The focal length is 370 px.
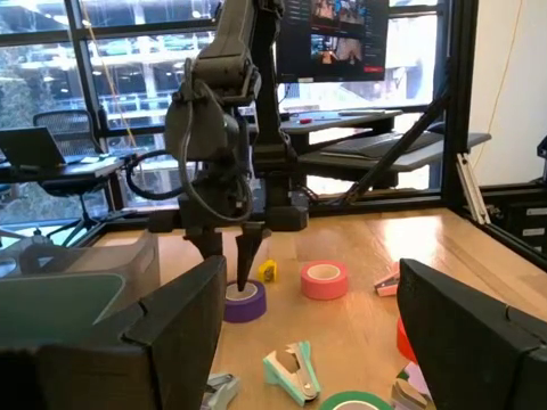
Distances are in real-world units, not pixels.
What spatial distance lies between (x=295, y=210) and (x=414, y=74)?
3.397 m

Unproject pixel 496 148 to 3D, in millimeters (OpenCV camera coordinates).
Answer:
(1774, -449, 2912)

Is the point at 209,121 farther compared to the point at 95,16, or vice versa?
the point at 95,16

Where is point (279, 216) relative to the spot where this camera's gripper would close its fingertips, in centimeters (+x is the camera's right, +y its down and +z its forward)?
(-0.4, -0.7, 30.8)

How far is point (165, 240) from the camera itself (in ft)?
2.265

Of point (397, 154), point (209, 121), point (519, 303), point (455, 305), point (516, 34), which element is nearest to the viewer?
point (455, 305)

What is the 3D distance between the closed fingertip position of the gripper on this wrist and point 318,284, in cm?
36.1

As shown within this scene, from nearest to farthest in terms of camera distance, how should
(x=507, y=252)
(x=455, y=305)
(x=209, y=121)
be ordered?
(x=455, y=305) → (x=209, y=121) → (x=507, y=252)

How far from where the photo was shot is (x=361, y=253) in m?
0.582

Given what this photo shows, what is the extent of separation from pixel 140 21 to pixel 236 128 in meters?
3.408

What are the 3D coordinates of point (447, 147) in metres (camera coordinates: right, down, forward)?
(0.346, -0.114, 0.730)

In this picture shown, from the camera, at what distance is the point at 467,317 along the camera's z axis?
7.2cm

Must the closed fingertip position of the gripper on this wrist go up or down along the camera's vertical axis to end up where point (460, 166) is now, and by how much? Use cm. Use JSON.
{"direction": "up", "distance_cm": 9.5}

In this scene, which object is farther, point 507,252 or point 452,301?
point 507,252

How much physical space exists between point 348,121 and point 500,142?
7.532 ft

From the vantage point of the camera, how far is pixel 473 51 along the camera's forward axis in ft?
2.214

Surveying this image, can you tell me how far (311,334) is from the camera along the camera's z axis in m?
0.394

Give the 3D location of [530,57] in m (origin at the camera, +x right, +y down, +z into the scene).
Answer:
(1.917, -1.101, 2.723)

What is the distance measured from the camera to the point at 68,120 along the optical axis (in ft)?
11.080

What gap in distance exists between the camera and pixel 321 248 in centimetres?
60.7

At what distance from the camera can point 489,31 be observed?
8.712ft

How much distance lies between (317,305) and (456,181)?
0.464 m

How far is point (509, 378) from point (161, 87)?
11.949 ft

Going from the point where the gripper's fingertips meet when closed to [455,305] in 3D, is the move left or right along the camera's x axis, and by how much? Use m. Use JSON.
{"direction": "right", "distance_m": 0.027}

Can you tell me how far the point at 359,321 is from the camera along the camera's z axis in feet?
1.350

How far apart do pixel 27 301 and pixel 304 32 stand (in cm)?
105.4

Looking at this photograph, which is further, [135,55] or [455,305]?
[135,55]
